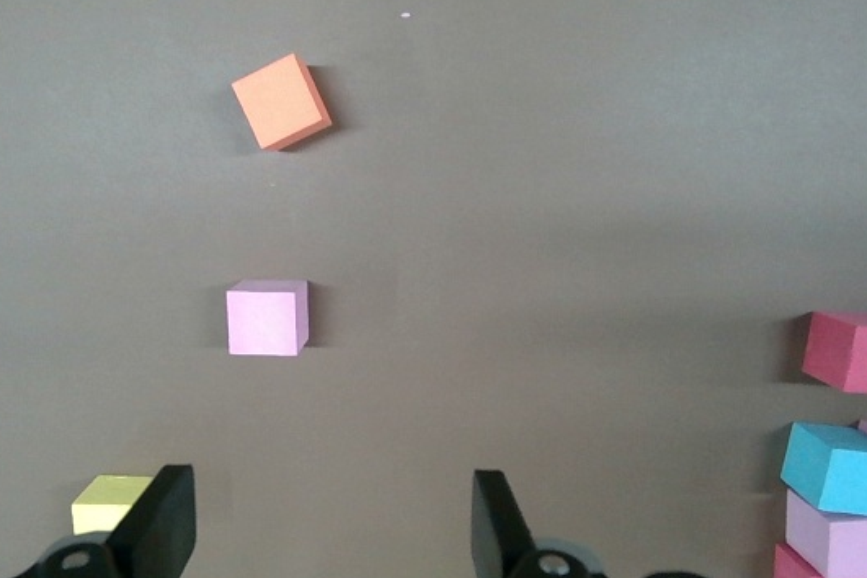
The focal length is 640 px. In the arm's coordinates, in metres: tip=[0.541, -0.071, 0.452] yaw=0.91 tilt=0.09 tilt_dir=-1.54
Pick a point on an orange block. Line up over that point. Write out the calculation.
Orange block: at (278, 97)
Going straight down, the gripper lands at: (394, 272)
Gap right in the picture ≈ -0.093 m
Gap up in the picture ≈ 0.160 m
Picture right, in the arm's axes = (cos(yaw), sin(yaw)) = (cos(0.91), sin(0.91)) = (0.614, 0.790)
Picture up, in the arm's axes = (-sin(yaw), cos(yaw)) = (-0.790, 0.614)
Move = gap right × picture right + gap up × picture up = -0.093 × (0.614, 0.790) + 0.160 × (-0.790, 0.614) = (-0.184, 0.025) m
Goal = tip + move = (0.541, -0.071) + (-0.184, 0.025) = (0.357, -0.046) m
Length of the move = √((-0.184)² + 0.025²) = 0.186 m
Already lined up (within 0.02 m)? 0.186 ≥ 0.02, so no
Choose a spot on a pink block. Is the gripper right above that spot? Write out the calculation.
Pink block: at (266, 311)
Going straight down, the gripper lands at: (394, 272)
Gap right in the picture ≈ -0.113 m
Gap up in the picture ≈ -0.026 m
Picture right, in the arm's axes = (cos(yaw), sin(yaw)) = (cos(0.91), sin(0.91)) = (0.614, 0.790)
Picture up, in the arm's axes = (-sin(yaw), cos(yaw)) = (-0.790, 0.614)
Move = gap right × picture right + gap up × picture up = -0.113 × (0.614, 0.790) + (-0.026) × (-0.790, 0.614) = (-0.049, -0.105) m
Goal = tip + move = (0.541, -0.071) + (-0.049, -0.105) = (0.492, -0.176) m
Length of the move = √((-0.049)² + (-0.105)²) = 0.116 m
Lined up (within 0.02 m)? 0.116 ≥ 0.02, so no
